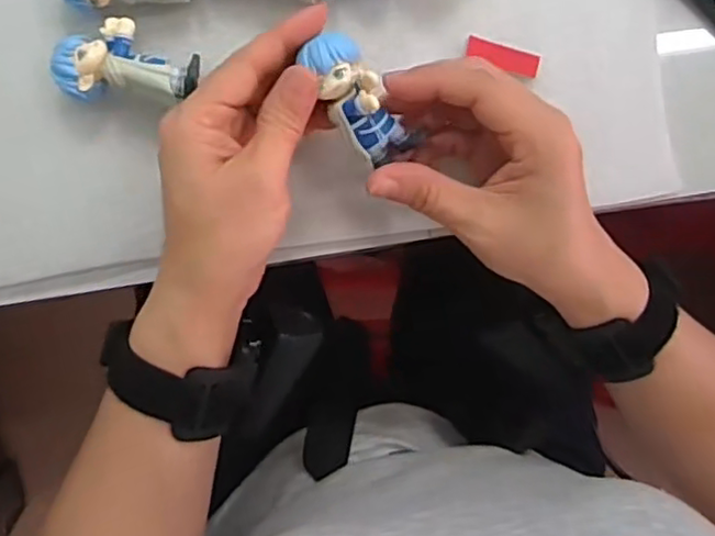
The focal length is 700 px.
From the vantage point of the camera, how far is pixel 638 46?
357 millimetres

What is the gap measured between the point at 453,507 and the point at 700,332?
0.153 m

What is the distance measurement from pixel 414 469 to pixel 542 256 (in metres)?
0.157

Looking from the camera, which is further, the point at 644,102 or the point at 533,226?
the point at 644,102

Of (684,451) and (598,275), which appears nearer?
(598,275)

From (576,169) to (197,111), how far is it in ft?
0.530

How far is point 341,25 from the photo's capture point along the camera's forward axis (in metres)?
0.340

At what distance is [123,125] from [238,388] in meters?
0.135

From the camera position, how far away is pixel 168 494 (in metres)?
0.309

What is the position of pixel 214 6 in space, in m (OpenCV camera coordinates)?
(-0.068, -0.124, 0.329)

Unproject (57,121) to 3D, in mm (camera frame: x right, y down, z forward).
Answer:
(-140, -68, 324)

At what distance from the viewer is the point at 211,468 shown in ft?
1.116

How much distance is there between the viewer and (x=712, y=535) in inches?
11.82

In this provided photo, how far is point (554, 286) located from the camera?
12.26 inches

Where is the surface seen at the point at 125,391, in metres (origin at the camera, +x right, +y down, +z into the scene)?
(-0.101, 0.054, 0.304)

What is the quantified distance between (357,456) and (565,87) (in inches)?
10.47

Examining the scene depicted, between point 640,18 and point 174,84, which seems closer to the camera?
point 174,84

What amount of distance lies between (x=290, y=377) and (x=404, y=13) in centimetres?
18.8

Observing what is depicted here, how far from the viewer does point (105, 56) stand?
0.301 metres

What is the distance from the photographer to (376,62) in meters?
0.346

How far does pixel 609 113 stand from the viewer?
359mm
